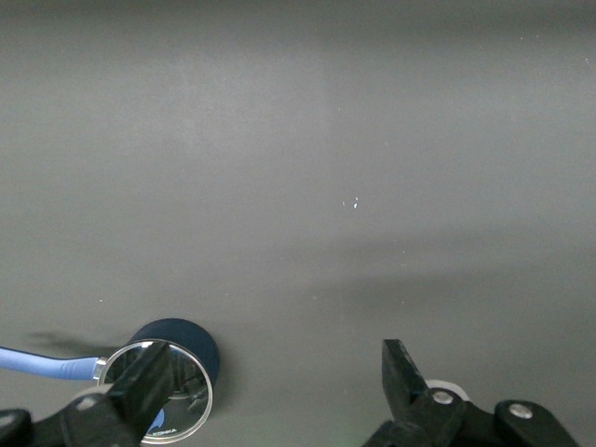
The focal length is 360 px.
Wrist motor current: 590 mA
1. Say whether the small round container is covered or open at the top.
Covered with a lid.
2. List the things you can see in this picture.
A dark blue pot with a light blue handle and a clear lid, two black gripper fingers with metal screws, and a grey surface with small white specks.
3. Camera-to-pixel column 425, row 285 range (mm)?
Around 597 mm.
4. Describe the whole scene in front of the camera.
A plain grey surface with a few tiny white specks fills most of the view. At the lower left is a small dark blue pot with a light blue handle and a clear, metal-rimmed lid, partly hidden by a black gripper finger. Another black gripper finger is at the lower right.
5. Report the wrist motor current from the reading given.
The wrist motor current is 590 mA.
